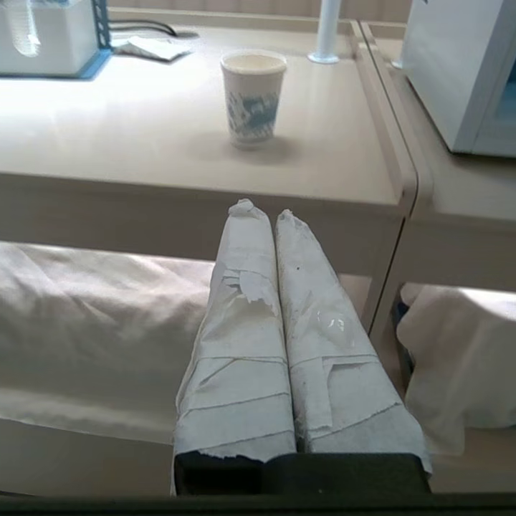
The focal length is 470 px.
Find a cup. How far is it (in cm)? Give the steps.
Location: (252, 96)
Endpoints: (252, 51), (259, 142)
Size in pixels = √((259 - 252)² + (142 - 51)²) = 91 px
Actual size ≈ 10.6 cm
Distance from the camera = focal length · actual size / size in pixels = 470 · 10.6 / 91 = 54.7 cm
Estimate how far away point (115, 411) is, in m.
0.829
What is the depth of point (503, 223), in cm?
46.2
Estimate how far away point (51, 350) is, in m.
0.839
